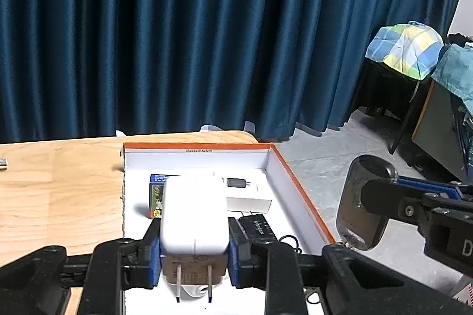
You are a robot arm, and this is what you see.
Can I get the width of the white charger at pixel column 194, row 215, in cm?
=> I'd say 2.7 cm.
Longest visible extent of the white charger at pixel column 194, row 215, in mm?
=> I'd say 50 mm.
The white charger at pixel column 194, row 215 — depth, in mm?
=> The white charger at pixel column 194, row 215 sits about 131 mm away.
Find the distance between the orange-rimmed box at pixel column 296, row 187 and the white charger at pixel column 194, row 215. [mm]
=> About 333 mm apart.
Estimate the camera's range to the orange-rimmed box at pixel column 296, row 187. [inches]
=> Roughly 17.1 in from the viewpoint.
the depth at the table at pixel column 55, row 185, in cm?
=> 42.7 cm or so.
